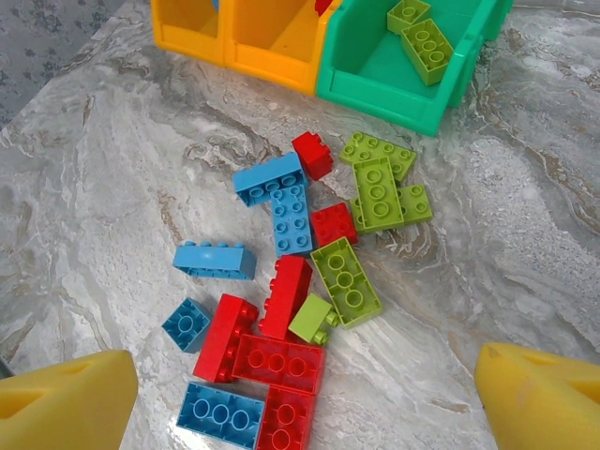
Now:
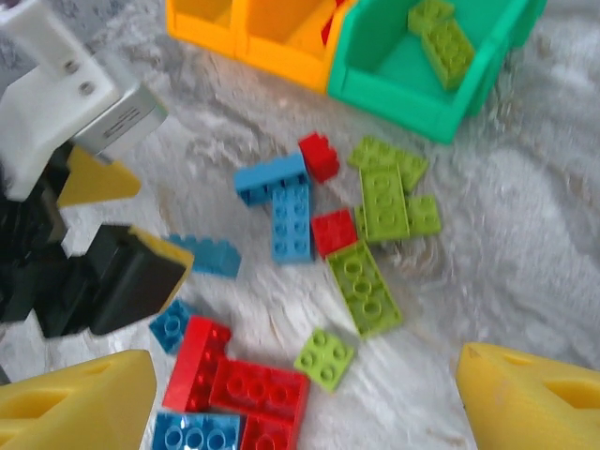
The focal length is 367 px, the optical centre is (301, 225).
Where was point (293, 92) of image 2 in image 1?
[283, 95]
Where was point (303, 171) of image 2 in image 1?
[299, 169]
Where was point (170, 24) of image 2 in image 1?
[156, 35]
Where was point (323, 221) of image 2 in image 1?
[322, 216]
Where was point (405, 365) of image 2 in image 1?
[408, 343]
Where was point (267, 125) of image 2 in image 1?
[260, 128]
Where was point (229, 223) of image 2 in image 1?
[230, 224]
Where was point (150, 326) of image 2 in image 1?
[163, 326]
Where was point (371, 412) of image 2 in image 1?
[380, 388]
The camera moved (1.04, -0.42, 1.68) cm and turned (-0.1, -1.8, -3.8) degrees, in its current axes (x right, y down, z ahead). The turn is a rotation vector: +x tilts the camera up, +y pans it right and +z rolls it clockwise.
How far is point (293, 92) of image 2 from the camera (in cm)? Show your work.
In image 1: (283, 95)
Lens distortion: small
Without the rotation = (283, 95) rotated by (0.1, 1.8, 3.8) degrees = (303, 94)
Parallax in x = 303 − 293 = 10 px
Pixels from centre = 303 − 301 = 2 px
Depth = (focal length × move right − pixels from centre × move ahead) ÷ parallax = (367 × 1.04 − 2 × 1.68) ÷ 10 = (381.68 − 3.36) ÷ 10 = 378.32 ÷ 10 = 37.8 cm
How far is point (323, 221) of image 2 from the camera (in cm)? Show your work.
In image 1: (322, 216)
Lens distortion: small
Without the rotation = (322, 216) rotated by (0.1, 1.8, 3.8) degrees = (334, 217)
Parallax in x = 334 − 323 = 11 px
Pixels from centre = 334 − 301 = 33 px
Depth = (focal length × move right − pixels from centre × move ahead) ÷ parallax = (367 × 1.04 − 33 × 1.68) ÷ 11 = (381.68 − 55.44) ÷ 11 = 326.24 ÷ 11 = 29.7 cm
